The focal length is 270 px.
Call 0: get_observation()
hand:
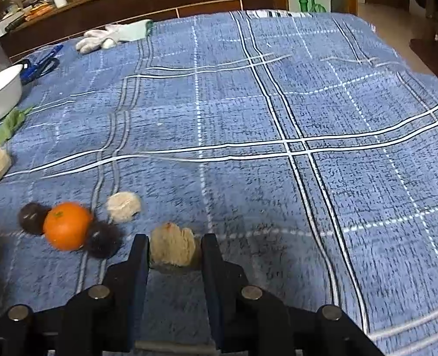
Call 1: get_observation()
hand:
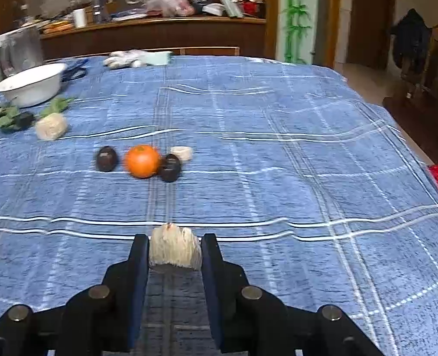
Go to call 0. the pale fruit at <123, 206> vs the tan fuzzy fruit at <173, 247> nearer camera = The tan fuzzy fruit.
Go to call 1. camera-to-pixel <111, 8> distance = 895 mm.
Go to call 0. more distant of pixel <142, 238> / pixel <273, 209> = Pixel <273, 209>.
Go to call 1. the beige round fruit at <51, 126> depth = 288 mm.
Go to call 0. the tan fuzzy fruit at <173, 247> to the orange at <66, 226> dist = 90 mm.
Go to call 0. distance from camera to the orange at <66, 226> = 151 mm.
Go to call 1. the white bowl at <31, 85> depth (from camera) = 356 mm.
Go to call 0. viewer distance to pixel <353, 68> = 264 mm.
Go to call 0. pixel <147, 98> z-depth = 278 mm.
